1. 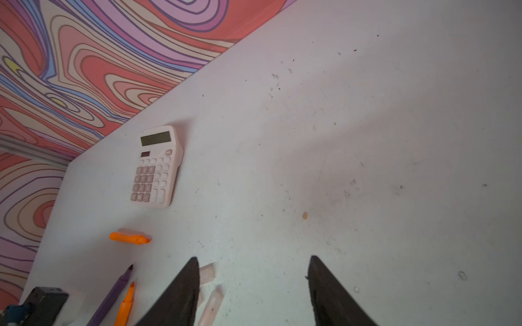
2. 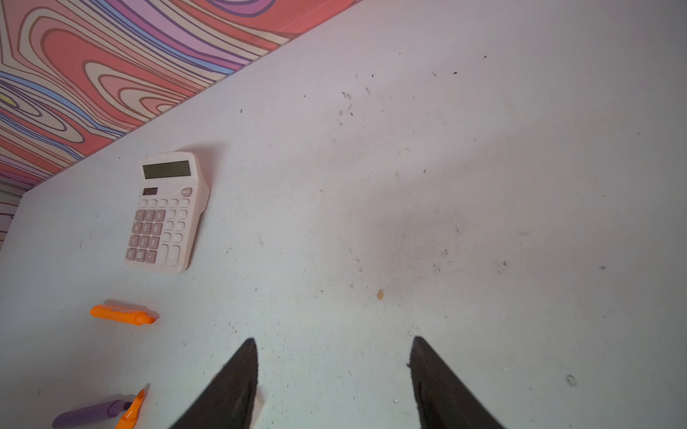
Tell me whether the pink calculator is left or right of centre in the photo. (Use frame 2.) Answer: Left
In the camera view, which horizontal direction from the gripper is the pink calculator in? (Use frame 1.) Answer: Left
